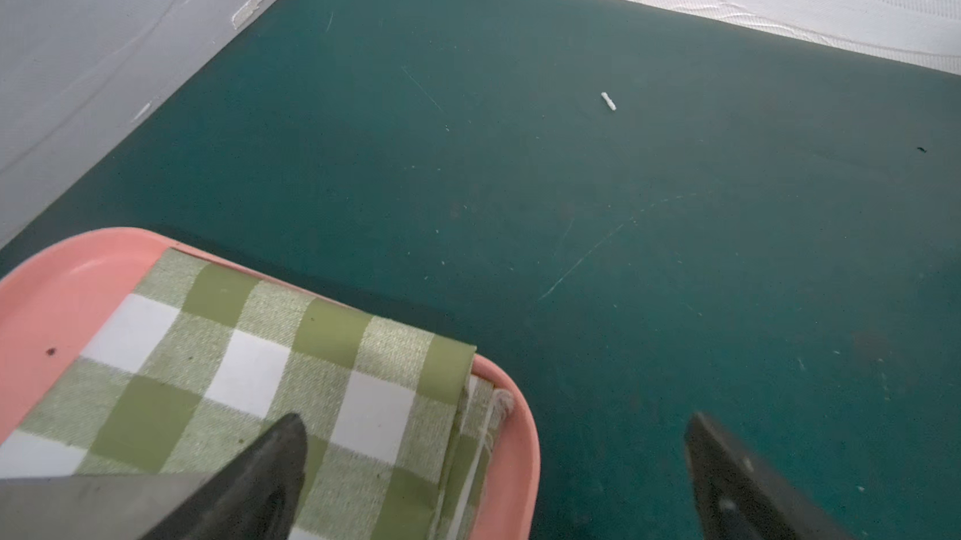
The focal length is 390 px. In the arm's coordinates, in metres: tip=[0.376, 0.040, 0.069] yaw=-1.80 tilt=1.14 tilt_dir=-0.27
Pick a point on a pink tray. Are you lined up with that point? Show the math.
Pink tray: pixel (47, 307)
Spot straight below the gripper: (481, 475)
Error right in the picture ≈ -0.182 m
Error up in the picture ≈ 0.054 m
Picture right, in the arm's axes = (cos(yaw), sin(yaw)) = (cos(-1.80), sin(-1.80)) = (-0.227, -0.974)
Picture up, in the arm's axes = (-sin(yaw), cos(yaw)) = (0.974, -0.227)
Move = error right × picture right + error up × picture up = -0.182 × (-0.227, -0.974) + 0.054 × (0.974, -0.227) = (0.094, 0.165) m
Goal = tip + move = (0.376, 0.040) + (0.094, 0.165) = (0.470, 0.205) m
Distance to move = √(0.094² + 0.165²) = 0.190 m
Lined up (within 0.02 m)? 0.190 ≥ 0.02, so no
